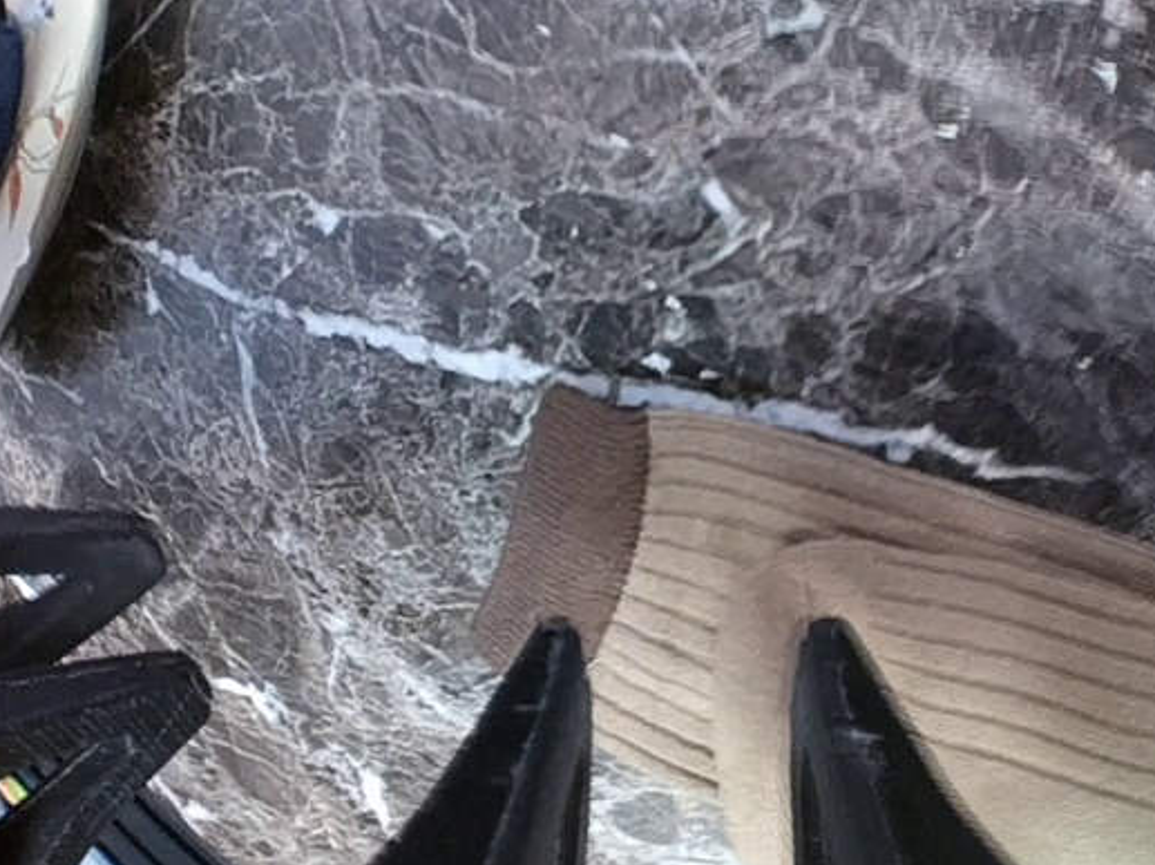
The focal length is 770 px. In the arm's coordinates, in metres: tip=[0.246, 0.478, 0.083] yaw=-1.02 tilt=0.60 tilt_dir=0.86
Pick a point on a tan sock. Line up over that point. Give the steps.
Tan sock: pixel (1131, 725)
Spot straight below the gripper: (764, 536)
Offset right in the picture: about 0.074 m
Offset up in the picture: about -0.036 m
Picture right, in the arm's axes = (cos(yaw), sin(yaw)) = (cos(-1.02), sin(-1.02)) = (0.523, -0.852)
Picture up, in the arm's axes = (-sin(yaw), cos(yaw)) = (0.852, 0.523)
Move = offset right * picture right + offset up * picture up = 0.074 * (0.523, -0.852) + (-0.036) * (0.852, 0.523) = (0.008, -0.082) m
Goal = tip + move = (0.246, 0.478) + (0.008, -0.082) = (0.254, 0.396) m
Length of the move = sqrt(0.008^2 + (-0.082)^2) = 0.082 m
Lined up already (within 0.02 m)? 0.082 >= 0.02, so no
